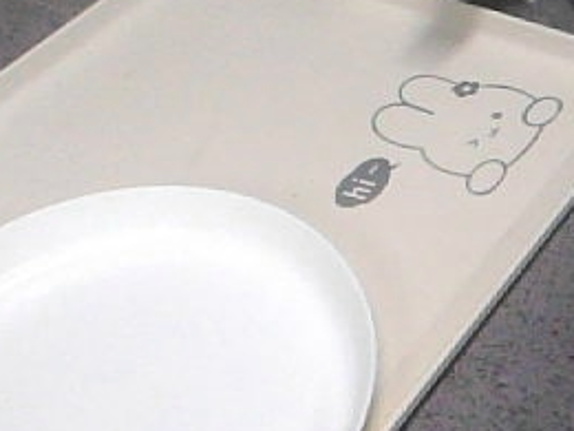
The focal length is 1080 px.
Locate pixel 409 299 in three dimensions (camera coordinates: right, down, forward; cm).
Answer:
(4.5, 3.1, 39.8)

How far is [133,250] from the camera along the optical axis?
0.430 metres

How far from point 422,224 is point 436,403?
0.085 metres

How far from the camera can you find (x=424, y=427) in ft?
1.179

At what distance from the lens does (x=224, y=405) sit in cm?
37.4

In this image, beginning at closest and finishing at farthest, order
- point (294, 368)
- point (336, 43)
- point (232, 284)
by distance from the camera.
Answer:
1. point (294, 368)
2. point (232, 284)
3. point (336, 43)

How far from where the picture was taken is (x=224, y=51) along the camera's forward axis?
52.7cm

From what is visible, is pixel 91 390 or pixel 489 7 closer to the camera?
pixel 91 390

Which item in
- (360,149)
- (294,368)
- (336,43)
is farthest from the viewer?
(336,43)

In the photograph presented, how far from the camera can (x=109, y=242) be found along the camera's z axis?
0.432 m

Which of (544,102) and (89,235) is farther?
(544,102)

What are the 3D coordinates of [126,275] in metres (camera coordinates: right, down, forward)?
(-0.061, 0.023, 0.425)

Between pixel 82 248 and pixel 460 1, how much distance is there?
0.694 feet

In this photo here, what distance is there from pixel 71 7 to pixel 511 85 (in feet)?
0.772

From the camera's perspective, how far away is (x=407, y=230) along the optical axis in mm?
424

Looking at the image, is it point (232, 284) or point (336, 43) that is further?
point (336, 43)

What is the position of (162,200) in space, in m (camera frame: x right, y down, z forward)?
(-0.048, -0.006, 0.432)

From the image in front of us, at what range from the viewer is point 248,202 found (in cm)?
41.9

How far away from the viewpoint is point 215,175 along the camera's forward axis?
0.466 meters

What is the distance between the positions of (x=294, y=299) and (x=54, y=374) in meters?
0.090

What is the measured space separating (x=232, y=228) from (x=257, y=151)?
0.062 metres

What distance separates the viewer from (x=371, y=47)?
0.511 m

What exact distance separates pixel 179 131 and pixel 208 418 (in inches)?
6.29
